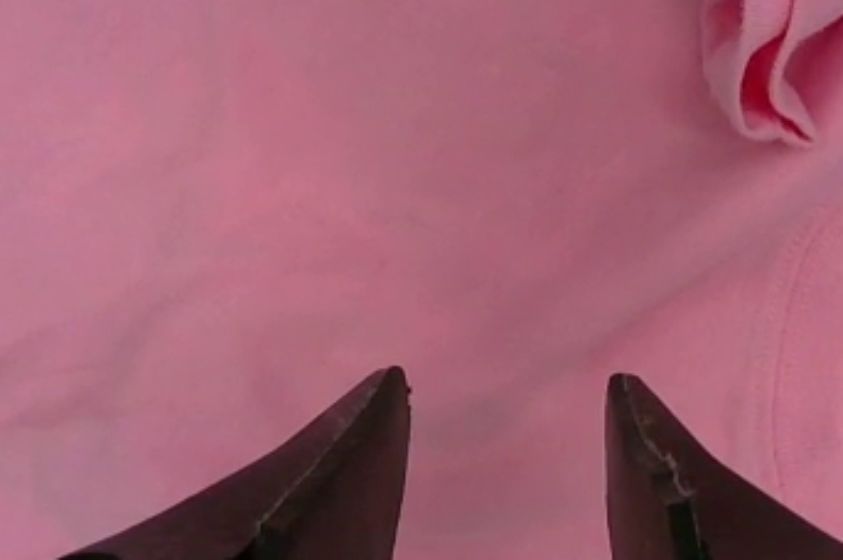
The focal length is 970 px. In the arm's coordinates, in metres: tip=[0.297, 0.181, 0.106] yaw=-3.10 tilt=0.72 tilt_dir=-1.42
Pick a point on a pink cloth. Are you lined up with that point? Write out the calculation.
Pink cloth: pixel (190, 99)
Where the gripper would land if lowered vertically: (554, 295)
Gap right in the picture ≈ -0.089 m
Gap up in the picture ≈ 0.047 m
Picture right, in the arm's axes = (cos(yaw), sin(yaw)) = (cos(-3.10), sin(-3.10)) = (-0.999, -0.042)
Picture up, in the arm's axes = (-sin(yaw), cos(yaw)) = (0.042, -0.999)
Move = gap right × picture right + gap up × picture up = -0.089 × (-0.999, -0.042) + 0.047 × (0.042, -0.999) = (0.091, -0.043) m
New position = tip + move = (0.297, 0.181) + (0.091, -0.043) = (0.388, 0.138) m
Length of the move = √(0.091² + (-0.043)²) = 0.101 m
Lined up (within 0.02 m)? 0.101 ≥ 0.02, so no
